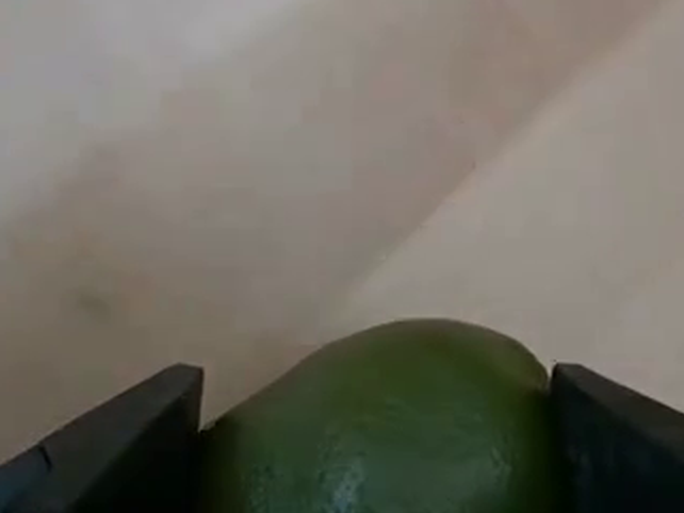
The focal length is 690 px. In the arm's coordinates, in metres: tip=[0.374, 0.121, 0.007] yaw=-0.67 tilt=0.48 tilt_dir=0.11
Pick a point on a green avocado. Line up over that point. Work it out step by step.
Green avocado: at (371, 482)
Where the gripper would land: (353, 395)
Offset right in the picture ≈ -0.007 m, after correcting for the viewing angle (in raw pixels, the point is right of the landing spot)
Offset up in the picture ≈ -0.007 m
Picture right, in the arm's axes = (cos(yaw), sin(yaw)) = (cos(-0.67), sin(-0.67)) = (0.784, -0.621)
Picture up, in the arm's axes = (-sin(yaw), cos(yaw)) = (0.621, 0.784)
Move = offset right · picture right + offset up · picture up = -0.007 · (0.784, -0.621) + (-0.007) · (0.621, 0.784) = (-0.010, -0.001) m
Target = tip + move = (0.374, 0.121) + (-0.010, -0.001) = (0.364, 0.120) m
Length of the move = √((-0.010)² + (-0.001)²) = 0.010 m
Already lined up (within 0.02 m)? 0.010 < 0.02, so yes
